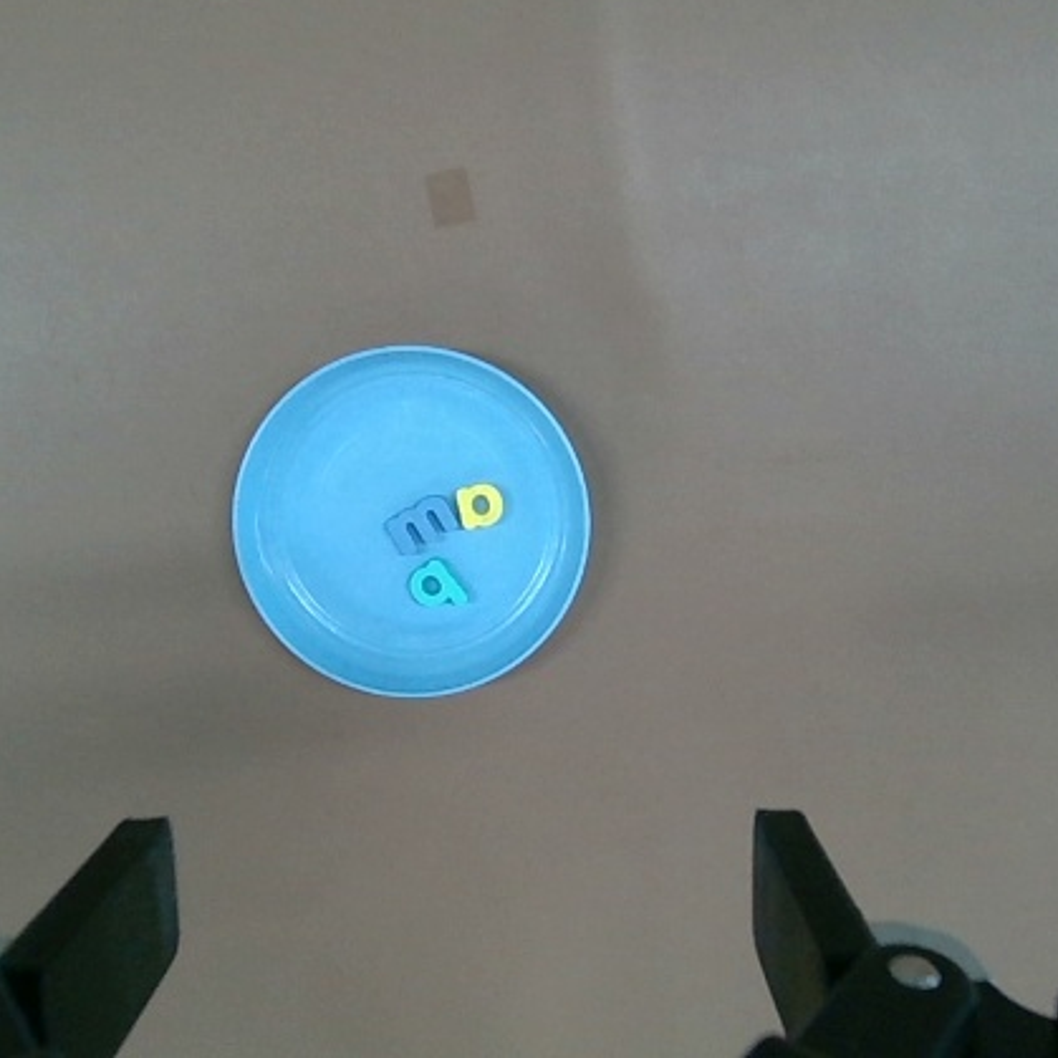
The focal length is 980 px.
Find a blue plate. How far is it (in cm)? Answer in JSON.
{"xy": [309, 564], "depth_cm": 56.3}
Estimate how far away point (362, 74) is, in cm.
54.0
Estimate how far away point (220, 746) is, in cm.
58.0
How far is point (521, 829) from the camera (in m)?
0.588
